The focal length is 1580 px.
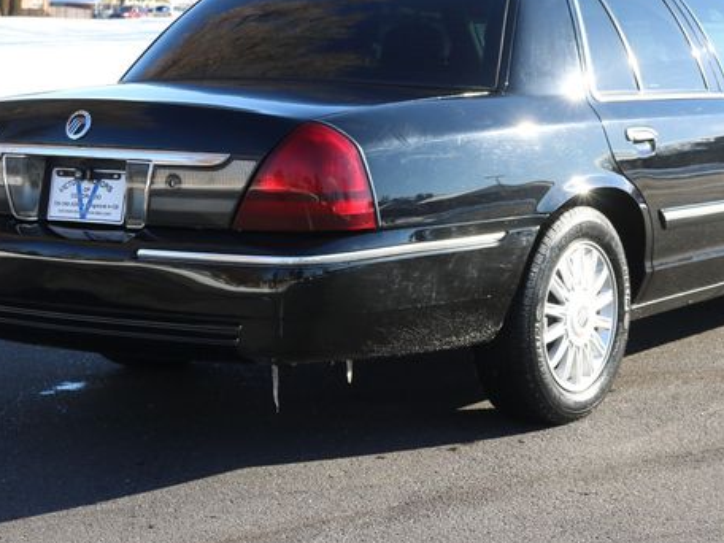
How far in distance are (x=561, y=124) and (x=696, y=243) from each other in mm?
955

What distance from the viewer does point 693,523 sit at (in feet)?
13.8

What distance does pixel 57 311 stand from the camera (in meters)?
4.67

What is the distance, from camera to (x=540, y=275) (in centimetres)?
498

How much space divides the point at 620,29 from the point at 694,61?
478mm

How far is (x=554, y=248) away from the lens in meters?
5.02

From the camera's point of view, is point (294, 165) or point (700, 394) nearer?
point (294, 165)

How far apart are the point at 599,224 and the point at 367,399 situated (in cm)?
106

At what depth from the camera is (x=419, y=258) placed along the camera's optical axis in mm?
4568

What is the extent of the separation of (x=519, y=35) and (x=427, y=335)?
1190mm

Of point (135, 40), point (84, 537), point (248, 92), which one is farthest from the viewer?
point (135, 40)

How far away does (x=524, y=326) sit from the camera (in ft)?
16.2

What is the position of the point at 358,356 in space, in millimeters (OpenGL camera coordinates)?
(-11, -245, -4566)

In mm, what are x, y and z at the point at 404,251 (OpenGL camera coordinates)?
(121, 57, -4526)

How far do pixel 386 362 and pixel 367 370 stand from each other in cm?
17

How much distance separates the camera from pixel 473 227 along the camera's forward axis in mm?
4732

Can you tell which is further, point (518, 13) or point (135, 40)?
point (135, 40)

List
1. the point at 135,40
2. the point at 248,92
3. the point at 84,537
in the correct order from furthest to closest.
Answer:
the point at 135,40 → the point at 248,92 → the point at 84,537

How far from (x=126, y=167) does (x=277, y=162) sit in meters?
0.49

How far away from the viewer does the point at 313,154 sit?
4421 millimetres

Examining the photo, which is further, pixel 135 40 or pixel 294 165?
pixel 135 40

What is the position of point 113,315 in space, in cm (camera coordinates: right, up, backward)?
(-72, -13, -458)

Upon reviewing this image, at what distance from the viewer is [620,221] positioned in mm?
5496
